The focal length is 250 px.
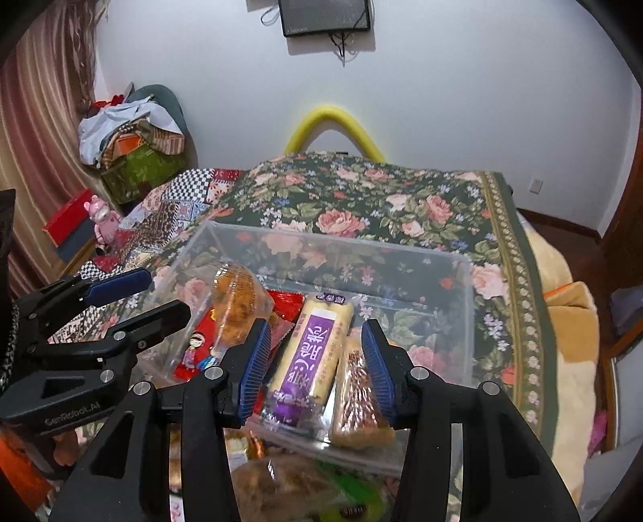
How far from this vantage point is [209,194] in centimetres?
78.0

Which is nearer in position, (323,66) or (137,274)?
(137,274)

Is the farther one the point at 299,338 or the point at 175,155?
the point at 175,155

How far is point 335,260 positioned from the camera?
0.722 ft

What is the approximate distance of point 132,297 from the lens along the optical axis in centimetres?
28.3

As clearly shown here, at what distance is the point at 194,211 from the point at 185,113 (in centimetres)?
95.8

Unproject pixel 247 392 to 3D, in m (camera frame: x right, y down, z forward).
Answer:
(-0.022, 0.043, 0.074)

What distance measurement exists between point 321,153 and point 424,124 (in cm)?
79.8

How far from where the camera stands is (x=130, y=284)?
0.15 metres

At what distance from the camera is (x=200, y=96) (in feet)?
3.61

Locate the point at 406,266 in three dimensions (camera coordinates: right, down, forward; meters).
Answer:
(0.077, 0.000, 0.197)

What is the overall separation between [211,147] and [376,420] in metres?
1.66

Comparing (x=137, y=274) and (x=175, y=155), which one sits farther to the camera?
(x=175, y=155)

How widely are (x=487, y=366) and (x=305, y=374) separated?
167 millimetres

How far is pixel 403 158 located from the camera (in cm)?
118.6

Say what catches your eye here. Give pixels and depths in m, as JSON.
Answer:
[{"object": "tan cake bar", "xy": [358, 402], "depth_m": 0.134}, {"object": "purple label", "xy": [312, 353], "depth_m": 0.191}]

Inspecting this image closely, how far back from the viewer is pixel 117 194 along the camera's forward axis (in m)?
1.17

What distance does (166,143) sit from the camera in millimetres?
1129
